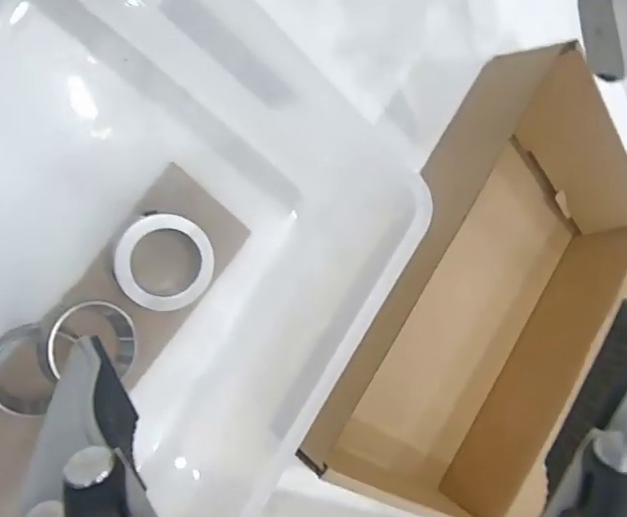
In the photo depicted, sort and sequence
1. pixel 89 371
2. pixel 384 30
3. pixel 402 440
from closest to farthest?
pixel 89 371 < pixel 384 30 < pixel 402 440

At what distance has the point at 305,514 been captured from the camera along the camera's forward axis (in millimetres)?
352

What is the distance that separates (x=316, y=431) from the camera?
282 mm

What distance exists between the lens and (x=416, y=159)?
13.83 inches

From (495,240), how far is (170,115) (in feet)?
0.928

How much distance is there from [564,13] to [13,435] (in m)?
0.508

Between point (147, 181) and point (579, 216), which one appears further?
point (579, 216)

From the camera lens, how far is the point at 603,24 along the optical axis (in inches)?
8.58

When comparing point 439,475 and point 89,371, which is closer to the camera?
point 89,371

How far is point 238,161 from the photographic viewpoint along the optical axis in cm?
28.1

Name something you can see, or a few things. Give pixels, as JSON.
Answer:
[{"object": "white ring", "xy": [130, 269]}]

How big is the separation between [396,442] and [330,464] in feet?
0.380

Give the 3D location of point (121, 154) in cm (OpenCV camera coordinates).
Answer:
(-9.4, -5.2, 24.8)

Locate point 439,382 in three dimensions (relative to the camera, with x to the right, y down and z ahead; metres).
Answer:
(0.112, 0.106, 0.401)

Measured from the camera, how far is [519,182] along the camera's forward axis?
41.3cm

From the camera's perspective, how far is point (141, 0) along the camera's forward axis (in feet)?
0.791

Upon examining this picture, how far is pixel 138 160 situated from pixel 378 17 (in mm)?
176

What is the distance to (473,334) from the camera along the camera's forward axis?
41.3 cm
